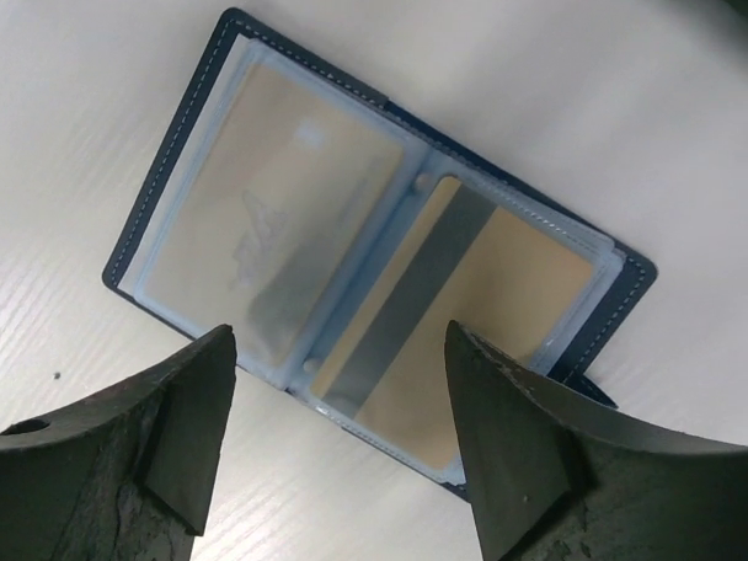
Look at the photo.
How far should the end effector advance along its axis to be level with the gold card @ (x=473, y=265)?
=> 0.7 in
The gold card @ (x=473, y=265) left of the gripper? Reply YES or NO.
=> NO
